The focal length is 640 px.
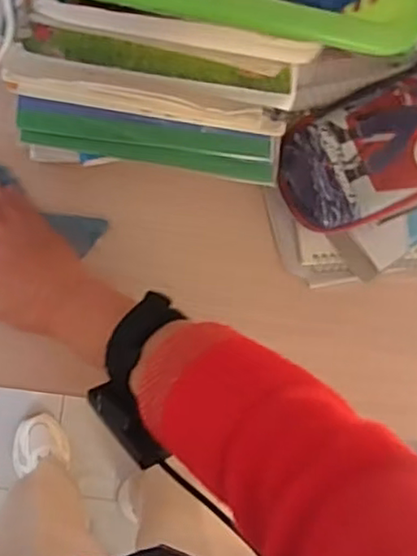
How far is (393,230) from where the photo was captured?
61.2 centimetres

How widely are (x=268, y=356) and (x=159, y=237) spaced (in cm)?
24.1

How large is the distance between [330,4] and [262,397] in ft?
0.668

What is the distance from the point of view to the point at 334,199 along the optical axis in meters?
0.567

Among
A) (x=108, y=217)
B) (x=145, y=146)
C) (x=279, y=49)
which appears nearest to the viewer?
(x=279, y=49)

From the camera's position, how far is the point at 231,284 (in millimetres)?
595

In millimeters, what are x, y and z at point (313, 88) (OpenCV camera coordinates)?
(93, -174, 606)

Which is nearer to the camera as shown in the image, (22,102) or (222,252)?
(22,102)

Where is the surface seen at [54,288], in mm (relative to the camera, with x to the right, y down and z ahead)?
(-115, 8, 465)

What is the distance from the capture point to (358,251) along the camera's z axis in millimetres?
604

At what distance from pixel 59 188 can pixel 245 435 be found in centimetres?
31.6

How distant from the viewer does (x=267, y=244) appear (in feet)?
1.972

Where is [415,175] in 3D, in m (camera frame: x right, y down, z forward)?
(0.180, -0.090, 0.594)

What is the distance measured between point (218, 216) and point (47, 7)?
0.252 meters

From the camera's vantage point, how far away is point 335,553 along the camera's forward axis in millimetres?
261

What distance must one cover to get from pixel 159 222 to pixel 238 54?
186 millimetres

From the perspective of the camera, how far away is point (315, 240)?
60.6cm

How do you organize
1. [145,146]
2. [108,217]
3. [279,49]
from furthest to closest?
[108,217] > [145,146] > [279,49]

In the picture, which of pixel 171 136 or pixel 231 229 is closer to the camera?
pixel 171 136

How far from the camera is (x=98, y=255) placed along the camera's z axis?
0.561m

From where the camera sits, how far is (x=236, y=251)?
1.949 feet

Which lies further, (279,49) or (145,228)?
(145,228)

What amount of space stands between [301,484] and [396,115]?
1.309ft
